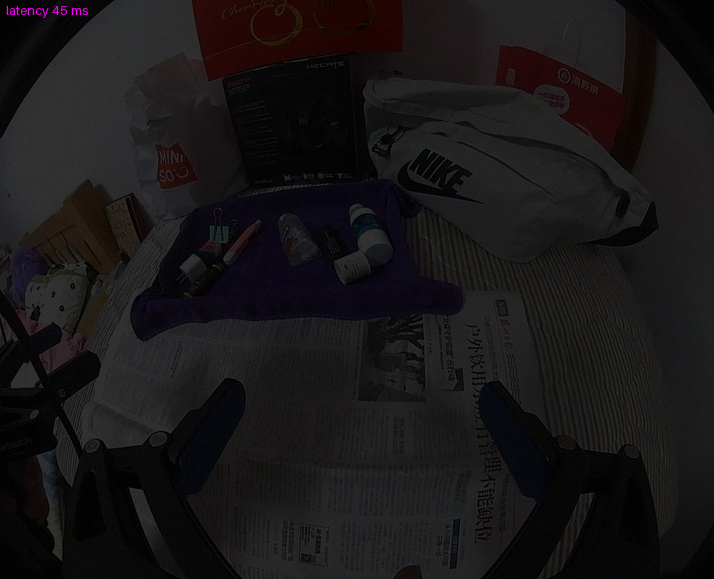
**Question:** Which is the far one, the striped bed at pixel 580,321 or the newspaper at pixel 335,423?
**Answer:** striped bed

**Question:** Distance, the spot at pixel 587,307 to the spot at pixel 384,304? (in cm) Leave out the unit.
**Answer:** 27

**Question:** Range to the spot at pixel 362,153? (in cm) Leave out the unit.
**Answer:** 42

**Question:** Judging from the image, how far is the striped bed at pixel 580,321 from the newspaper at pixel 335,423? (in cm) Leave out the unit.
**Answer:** 31

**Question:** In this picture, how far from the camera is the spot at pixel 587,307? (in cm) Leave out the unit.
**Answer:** 27

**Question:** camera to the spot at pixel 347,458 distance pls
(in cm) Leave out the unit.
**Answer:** 20

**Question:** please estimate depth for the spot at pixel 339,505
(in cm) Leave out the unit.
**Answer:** 17

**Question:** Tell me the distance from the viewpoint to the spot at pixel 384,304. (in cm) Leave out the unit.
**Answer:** 28

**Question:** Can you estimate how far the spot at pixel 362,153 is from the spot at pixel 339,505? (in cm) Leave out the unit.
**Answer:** 49

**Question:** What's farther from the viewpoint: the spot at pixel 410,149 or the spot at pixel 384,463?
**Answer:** spot at pixel 410,149

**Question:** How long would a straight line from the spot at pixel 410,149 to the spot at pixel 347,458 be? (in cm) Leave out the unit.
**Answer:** 38

